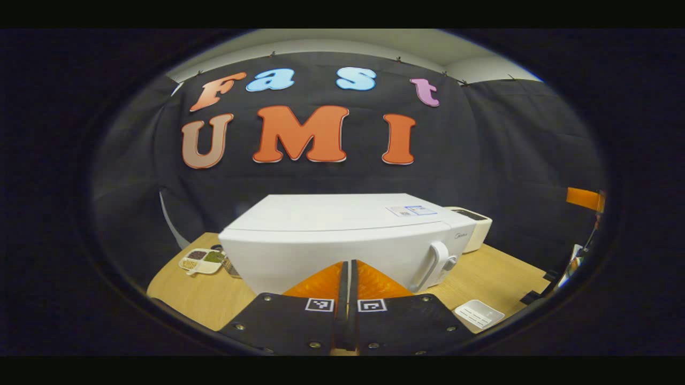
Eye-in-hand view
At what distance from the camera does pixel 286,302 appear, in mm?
74mm

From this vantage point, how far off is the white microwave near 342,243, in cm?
21.4cm

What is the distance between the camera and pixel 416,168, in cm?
74.8cm

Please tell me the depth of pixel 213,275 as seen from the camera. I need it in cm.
34.9cm

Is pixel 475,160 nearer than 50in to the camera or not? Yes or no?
yes

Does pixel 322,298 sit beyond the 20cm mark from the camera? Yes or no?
no

